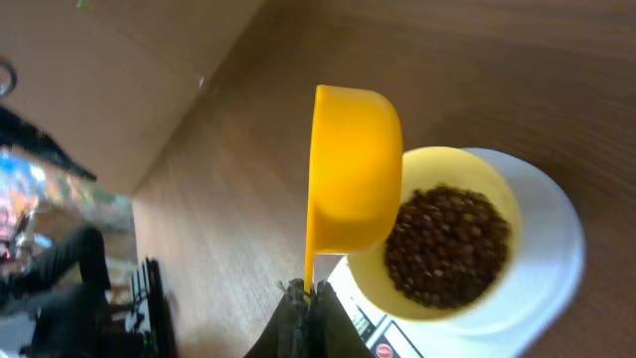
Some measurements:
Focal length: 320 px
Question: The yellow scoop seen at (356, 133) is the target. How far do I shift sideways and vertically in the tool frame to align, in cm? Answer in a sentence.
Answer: To center the yellow scoop seen at (356, 133) on the tool axis, the gripper moves 1.3 centimeters to the right and 4.2 centimeters up.

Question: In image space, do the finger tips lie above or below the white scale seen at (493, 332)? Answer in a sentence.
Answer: In the picture, the finger tips are above the white scale seen at (493, 332).

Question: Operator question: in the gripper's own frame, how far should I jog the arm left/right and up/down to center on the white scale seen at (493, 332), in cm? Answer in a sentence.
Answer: To line the gripper up with the white scale seen at (493, 332) in its own frame, it should move 11.5 centimeters to the right and 10.6 centimeters down.

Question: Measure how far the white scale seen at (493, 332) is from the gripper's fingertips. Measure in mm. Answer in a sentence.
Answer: The white scale seen at (493, 332) is located 175 millimeters from the end effector's fingertips.

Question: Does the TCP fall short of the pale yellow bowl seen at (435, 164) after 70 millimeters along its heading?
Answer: Yep.

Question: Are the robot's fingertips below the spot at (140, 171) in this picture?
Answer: Yep.

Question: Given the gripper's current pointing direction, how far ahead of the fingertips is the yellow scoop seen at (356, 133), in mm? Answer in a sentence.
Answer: Along the tool axis, the yellow scoop seen at (356, 133) sits beyond the tool tip by 27 millimeters.

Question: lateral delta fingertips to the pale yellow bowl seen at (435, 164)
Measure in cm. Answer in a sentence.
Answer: In the left-right direction, the pale yellow bowl seen at (435, 164) is displaced from the claw by 8.9 centimeters to the right.

